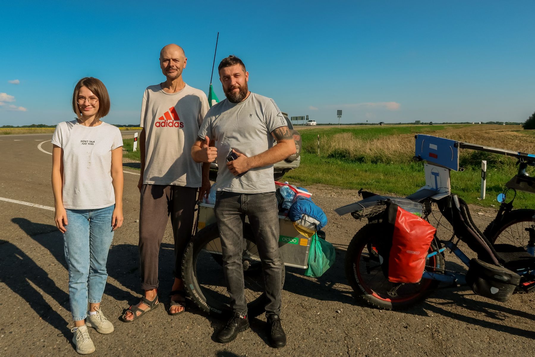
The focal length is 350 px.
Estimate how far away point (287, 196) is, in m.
3.396
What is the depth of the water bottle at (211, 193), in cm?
343.6
